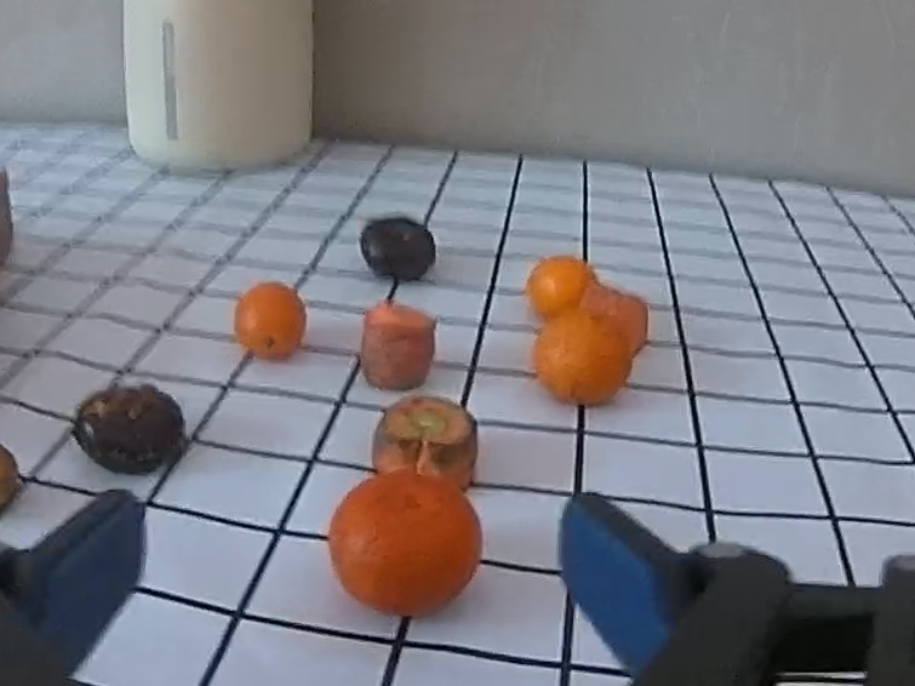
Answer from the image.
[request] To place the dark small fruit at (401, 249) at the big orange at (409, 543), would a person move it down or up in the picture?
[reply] down
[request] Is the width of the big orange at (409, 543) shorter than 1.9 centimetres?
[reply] No.
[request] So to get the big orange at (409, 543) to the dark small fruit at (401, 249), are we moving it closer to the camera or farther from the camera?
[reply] farther
